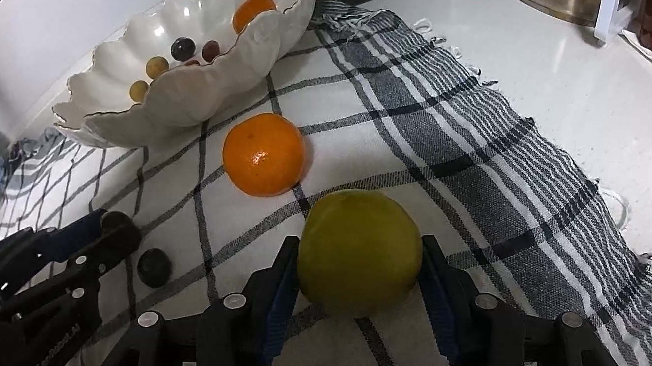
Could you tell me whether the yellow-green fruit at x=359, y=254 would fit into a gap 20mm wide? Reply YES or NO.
NO
